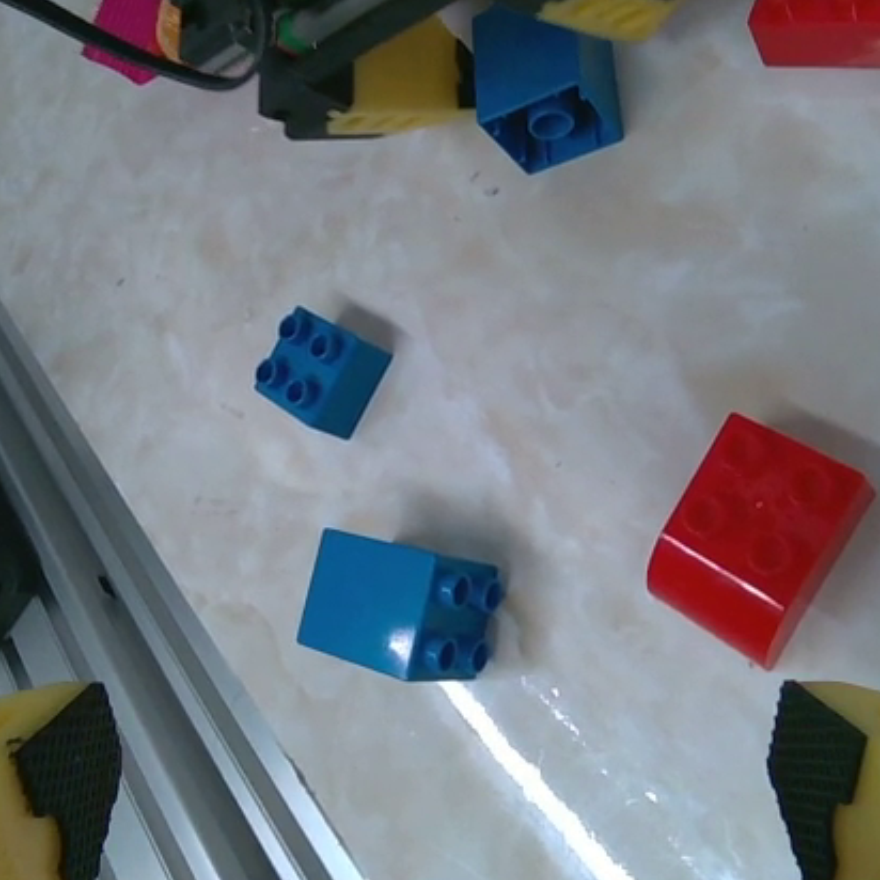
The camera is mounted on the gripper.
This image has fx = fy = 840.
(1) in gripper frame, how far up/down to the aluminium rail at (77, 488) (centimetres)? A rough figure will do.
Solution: The up/down offset of the aluminium rail at (77, 488) from the tool axis, in the gripper's own frame, is 12 cm down.
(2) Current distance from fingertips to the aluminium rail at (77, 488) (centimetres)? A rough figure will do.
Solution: The distance from the fingertips to the aluminium rail at (77, 488) is 31 cm.
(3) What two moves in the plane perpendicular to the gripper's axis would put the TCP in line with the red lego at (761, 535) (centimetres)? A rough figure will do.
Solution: Aligning the claw with the red lego at (761, 535) in the gripper frame takes 7 cm right and 3 cm down.
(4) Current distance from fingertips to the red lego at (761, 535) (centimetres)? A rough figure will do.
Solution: The distance from the fingertips to the red lego at (761, 535) is 11 cm.
